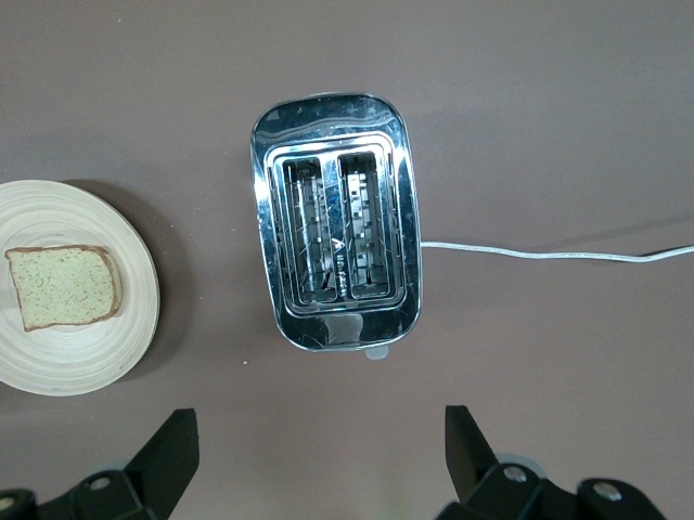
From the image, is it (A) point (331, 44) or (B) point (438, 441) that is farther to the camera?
(B) point (438, 441)

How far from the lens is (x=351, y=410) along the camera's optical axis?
0.626m

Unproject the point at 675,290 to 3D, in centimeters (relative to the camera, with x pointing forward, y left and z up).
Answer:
(58.7, -46.0, -4.1)

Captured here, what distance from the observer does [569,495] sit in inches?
4.09

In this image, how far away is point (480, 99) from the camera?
1.801 ft

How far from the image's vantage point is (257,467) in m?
0.644

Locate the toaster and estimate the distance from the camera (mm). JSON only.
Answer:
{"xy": [335, 250], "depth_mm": 407}

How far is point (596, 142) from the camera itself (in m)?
0.555

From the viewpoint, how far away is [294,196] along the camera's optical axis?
41.2 cm

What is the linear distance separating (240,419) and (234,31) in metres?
0.545

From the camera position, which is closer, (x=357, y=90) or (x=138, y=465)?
(x=138, y=465)

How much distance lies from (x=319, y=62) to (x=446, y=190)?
0.778 feet

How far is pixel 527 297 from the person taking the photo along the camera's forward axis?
0.592 meters

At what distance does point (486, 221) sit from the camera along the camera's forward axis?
57.5 cm

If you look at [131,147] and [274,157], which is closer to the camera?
[274,157]

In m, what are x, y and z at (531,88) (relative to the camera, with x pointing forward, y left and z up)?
(0.546, -0.239, 0.228)

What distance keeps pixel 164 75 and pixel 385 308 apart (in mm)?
427

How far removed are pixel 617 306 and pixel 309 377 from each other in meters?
0.454
